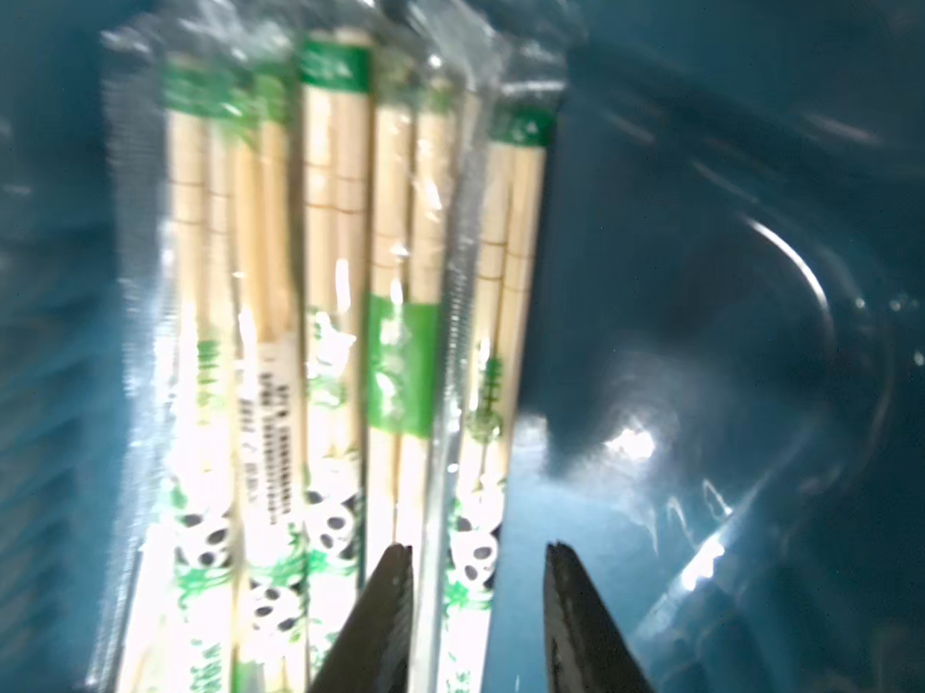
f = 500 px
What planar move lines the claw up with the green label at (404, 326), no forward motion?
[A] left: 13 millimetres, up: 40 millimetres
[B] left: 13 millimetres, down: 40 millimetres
[A]
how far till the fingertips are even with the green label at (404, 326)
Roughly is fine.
14 millimetres
